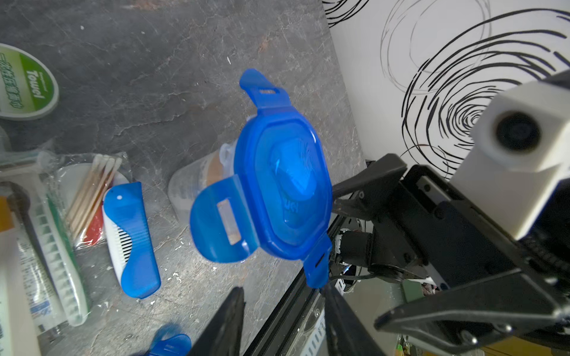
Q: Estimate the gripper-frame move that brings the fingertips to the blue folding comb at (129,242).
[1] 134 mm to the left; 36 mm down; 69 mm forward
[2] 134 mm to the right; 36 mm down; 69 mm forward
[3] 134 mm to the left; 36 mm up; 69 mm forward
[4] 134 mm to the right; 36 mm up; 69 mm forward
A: [1]
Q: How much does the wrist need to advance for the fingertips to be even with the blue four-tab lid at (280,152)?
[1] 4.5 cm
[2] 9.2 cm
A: [1]
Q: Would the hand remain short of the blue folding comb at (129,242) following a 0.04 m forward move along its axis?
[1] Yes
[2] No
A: [1]
